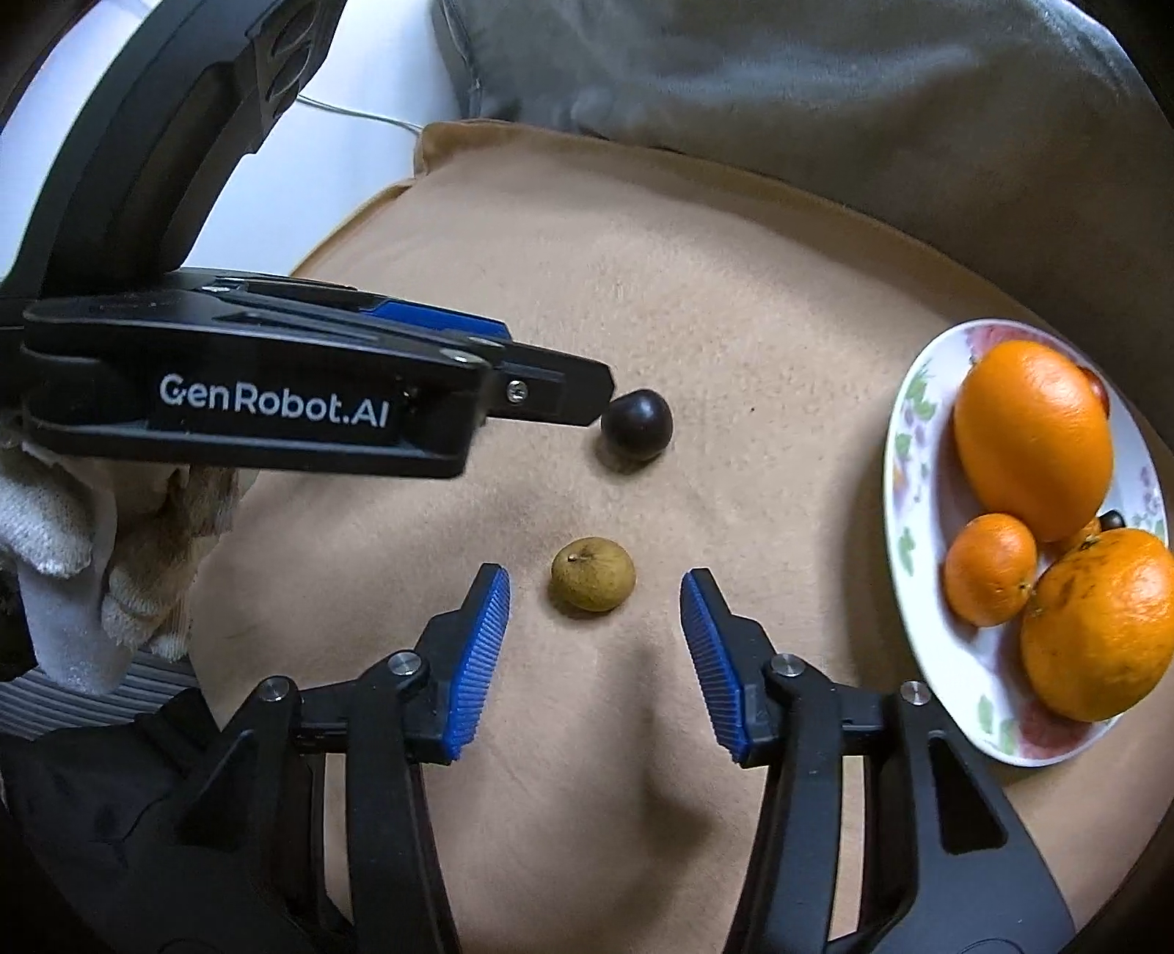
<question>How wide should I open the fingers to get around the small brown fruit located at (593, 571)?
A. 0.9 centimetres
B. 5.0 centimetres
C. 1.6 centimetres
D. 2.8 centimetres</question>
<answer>D.</answer>
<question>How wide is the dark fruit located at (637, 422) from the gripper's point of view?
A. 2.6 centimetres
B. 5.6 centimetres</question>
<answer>A.</answer>
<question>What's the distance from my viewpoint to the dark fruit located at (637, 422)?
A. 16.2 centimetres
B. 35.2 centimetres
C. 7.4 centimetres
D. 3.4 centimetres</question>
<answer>A.</answer>
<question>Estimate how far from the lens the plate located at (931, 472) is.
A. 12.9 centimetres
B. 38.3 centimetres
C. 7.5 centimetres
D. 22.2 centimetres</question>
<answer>A.</answer>
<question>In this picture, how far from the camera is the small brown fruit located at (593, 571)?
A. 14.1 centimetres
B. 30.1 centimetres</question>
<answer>A.</answer>
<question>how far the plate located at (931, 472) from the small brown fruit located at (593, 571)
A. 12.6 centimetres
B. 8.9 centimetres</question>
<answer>A.</answer>
